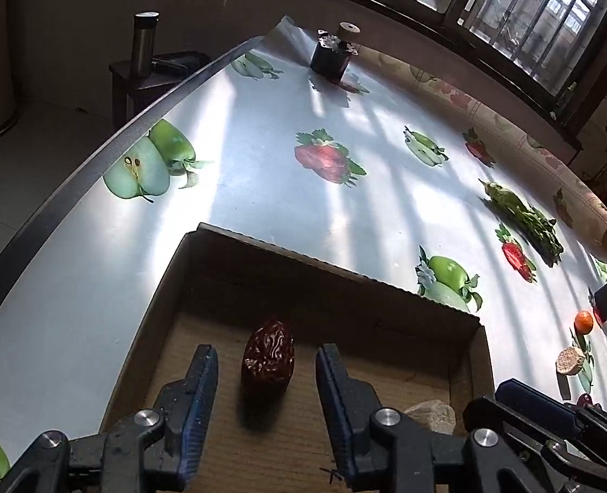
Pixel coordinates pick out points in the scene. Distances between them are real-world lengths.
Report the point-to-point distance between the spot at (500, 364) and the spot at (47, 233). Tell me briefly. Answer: They're about 35.0 cm apart.
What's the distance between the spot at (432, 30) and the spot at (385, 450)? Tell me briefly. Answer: It's about 123.6 cm.
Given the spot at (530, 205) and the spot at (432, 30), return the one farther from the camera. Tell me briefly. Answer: My answer is the spot at (432, 30).
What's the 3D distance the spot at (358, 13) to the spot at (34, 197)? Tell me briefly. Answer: roughly 134.3 cm
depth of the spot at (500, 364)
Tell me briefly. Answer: Close to 23.7 cm.
